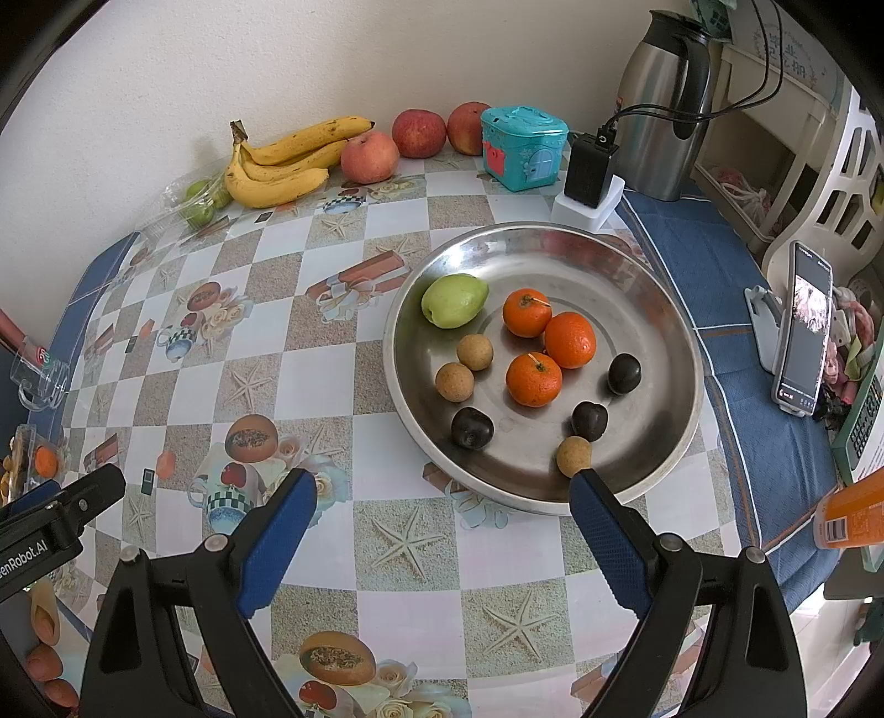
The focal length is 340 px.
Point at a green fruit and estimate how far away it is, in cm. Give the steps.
Location: (452, 300)
Edge pixels: (428, 287), (478, 312)
Span in the image = √((478 − 428)² + (312 − 287)²) = 56 px
Real span ≈ 4.1 cm
Depth = focal length × real span / span in the image = 340 × 4.1 / 56 = 24.9 cm
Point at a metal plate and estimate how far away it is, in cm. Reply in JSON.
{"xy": [575, 268], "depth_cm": 27.5}
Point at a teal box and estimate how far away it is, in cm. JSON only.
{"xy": [523, 141], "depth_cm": 27.7}
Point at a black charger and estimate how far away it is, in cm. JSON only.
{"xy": [590, 168], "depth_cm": 24.4}
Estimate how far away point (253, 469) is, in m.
0.23
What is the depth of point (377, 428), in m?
0.23
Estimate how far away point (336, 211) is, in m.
0.35
